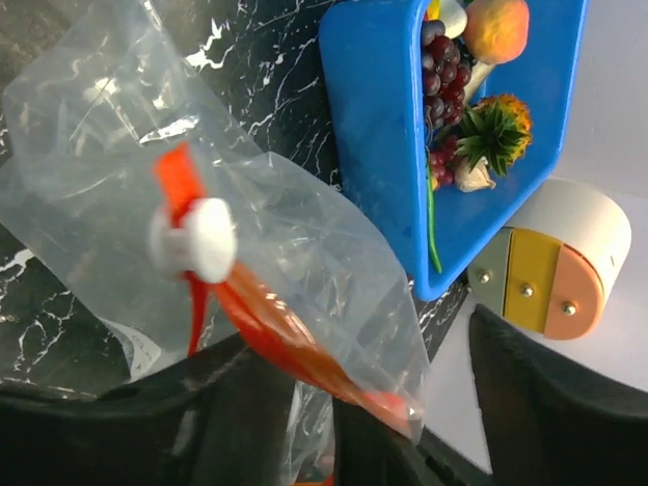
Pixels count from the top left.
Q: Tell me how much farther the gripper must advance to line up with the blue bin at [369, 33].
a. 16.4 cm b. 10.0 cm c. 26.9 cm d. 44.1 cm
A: c. 26.9 cm
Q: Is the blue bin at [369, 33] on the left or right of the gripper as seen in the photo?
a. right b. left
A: b. left
